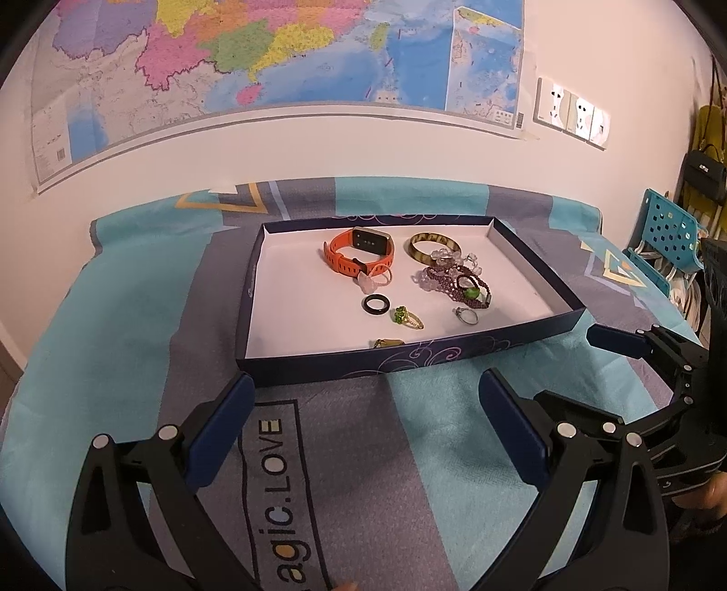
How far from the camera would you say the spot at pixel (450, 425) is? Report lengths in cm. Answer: ~15.8 centimetres.
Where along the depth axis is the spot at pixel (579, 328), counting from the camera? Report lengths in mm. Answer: ~227 millimetres.
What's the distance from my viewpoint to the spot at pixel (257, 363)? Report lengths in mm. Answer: ~153 millimetres.
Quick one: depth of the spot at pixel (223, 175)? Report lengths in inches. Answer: ~13.3 inches.
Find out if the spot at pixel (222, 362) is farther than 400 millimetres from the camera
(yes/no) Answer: No.
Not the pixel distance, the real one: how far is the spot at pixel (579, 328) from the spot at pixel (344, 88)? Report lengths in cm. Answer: ~40.5 centimetres.
